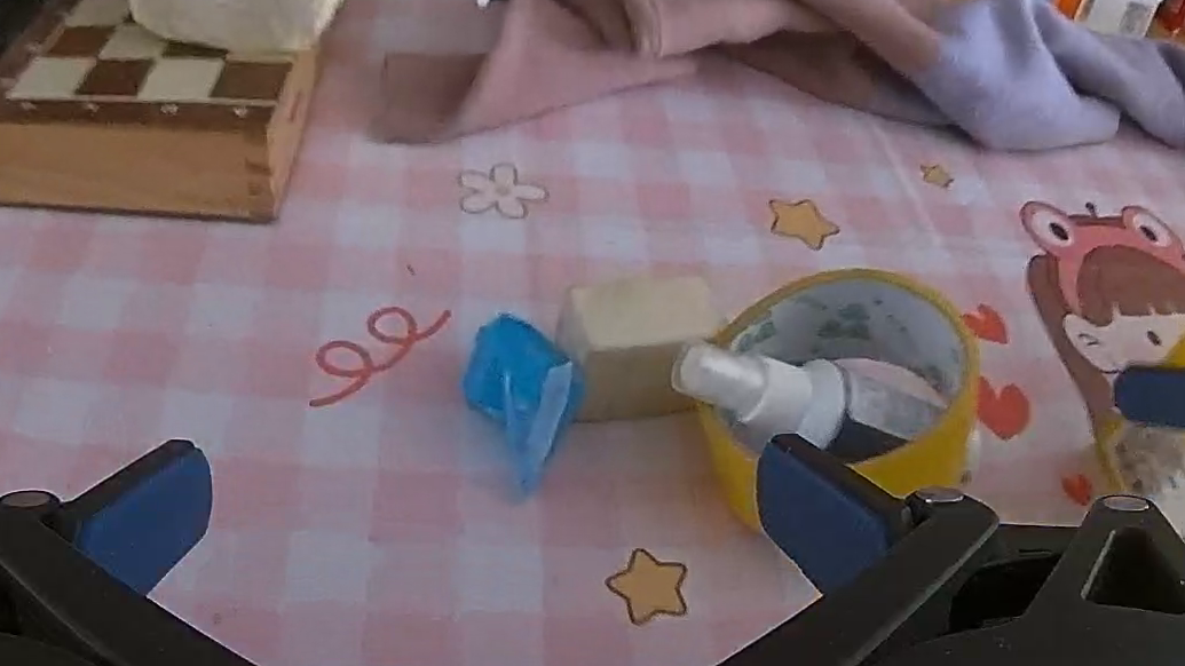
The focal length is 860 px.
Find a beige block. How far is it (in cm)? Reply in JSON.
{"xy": [634, 343], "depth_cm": 26.8}
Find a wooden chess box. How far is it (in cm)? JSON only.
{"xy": [133, 113], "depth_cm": 31.8}
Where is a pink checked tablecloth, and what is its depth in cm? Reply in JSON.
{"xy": [257, 318], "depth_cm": 31.0}
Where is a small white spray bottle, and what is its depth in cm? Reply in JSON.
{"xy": [761, 383], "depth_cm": 24.2}
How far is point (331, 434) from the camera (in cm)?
27.8
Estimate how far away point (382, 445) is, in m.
0.277
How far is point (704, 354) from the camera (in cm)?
24.5
